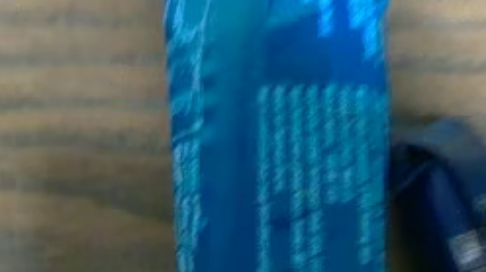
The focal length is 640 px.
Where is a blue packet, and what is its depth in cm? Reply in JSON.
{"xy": [279, 81], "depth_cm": 12.3}
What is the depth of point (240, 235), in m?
0.117
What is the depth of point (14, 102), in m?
0.160
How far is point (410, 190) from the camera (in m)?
0.135
